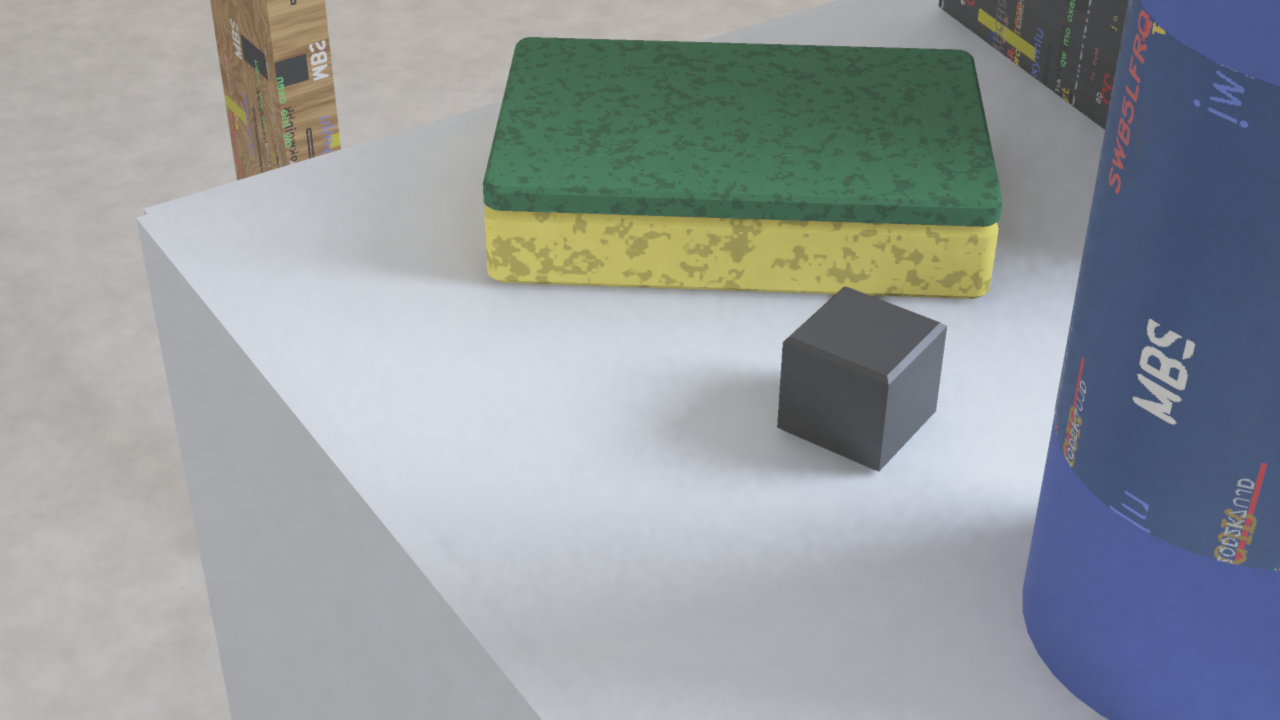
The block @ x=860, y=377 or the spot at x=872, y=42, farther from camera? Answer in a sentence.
Given the block @ x=860, y=377 and the spot at x=872, y=42, the farther one from the lens is the spot at x=872, y=42.

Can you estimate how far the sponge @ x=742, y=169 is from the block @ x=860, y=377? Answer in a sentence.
From the block @ x=860, y=377 to the sponge @ x=742, y=169 it is 6.9 cm.

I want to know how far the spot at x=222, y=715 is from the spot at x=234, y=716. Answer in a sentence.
A straight line from the spot at x=222, y=715 to the spot at x=234, y=716 would be 148.0 cm long.

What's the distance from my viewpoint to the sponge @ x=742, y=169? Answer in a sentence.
The camera sees the sponge @ x=742, y=169 at a depth of 38.0 cm.

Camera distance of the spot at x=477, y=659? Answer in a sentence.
Looking through the camera, the spot at x=477, y=659 is about 30.7 cm away.

